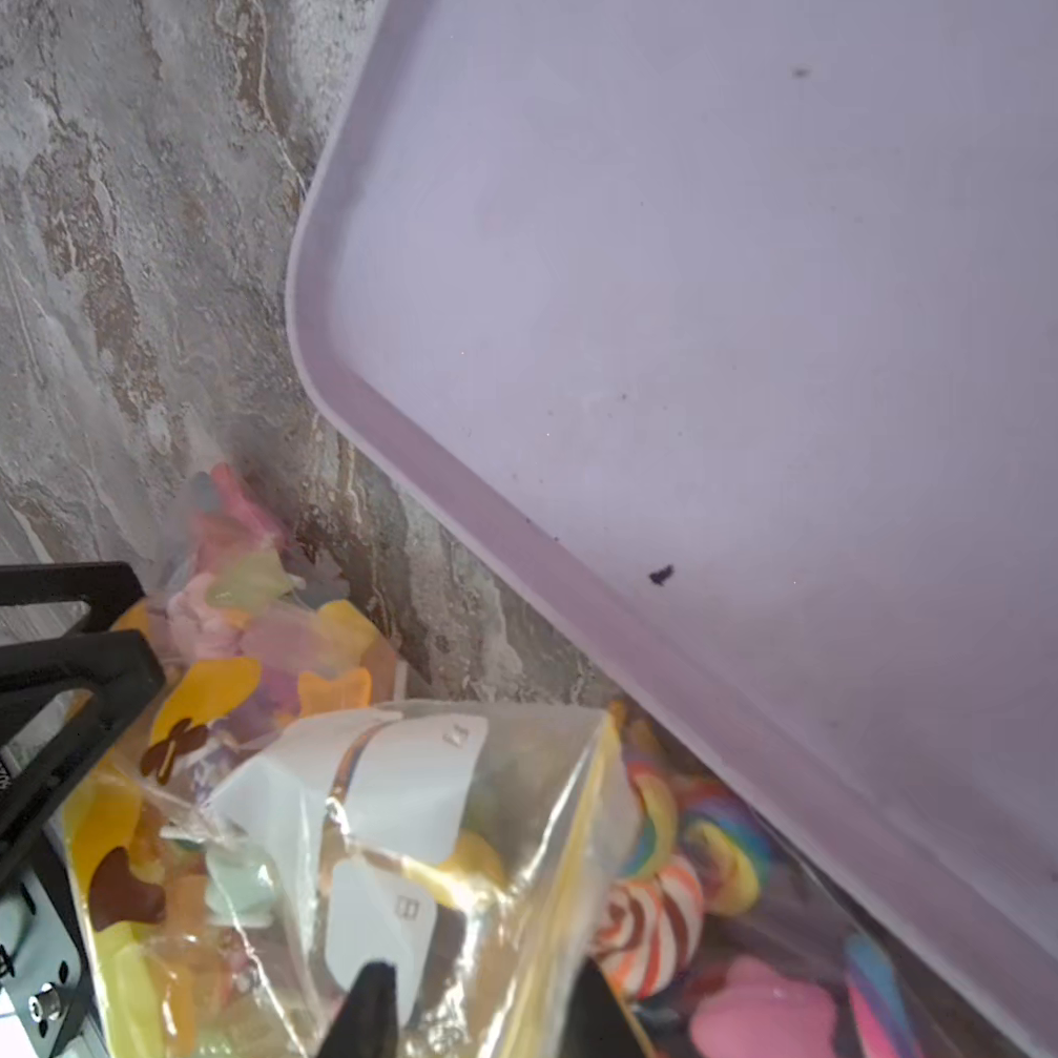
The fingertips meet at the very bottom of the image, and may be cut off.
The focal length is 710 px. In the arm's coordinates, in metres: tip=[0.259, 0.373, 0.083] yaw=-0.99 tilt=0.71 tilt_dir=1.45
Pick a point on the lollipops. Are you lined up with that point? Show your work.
Lollipops: pixel (655, 917)
Where the gripper would land if lowered straight down: (476, 996)
Gap right in the image ≈ 0.009 m
Gap up in the image ≈ -0.004 m
Image right, in the arm's axes = (cos(yaw), sin(yaw)) = (cos(-0.99), sin(-0.99)) = (0.549, -0.836)
Image up, in the arm's axes = (-sin(yaw), cos(yaw)) = (0.836, 0.549)
Move = gap right · image right + gap up · image up = 0.009 · (0.549, -0.836) + (-0.004) · (0.836, 0.549) = (0.002, -0.010) m
New position = tip + move = (0.259, 0.373) + (0.002, -0.010) = (0.261, 0.363) m
Distance to move = √(0.002² + (-0.010)²) = 0.010 m
Lined up (within 0.02 m)? 0.010 < 0.02, so yes
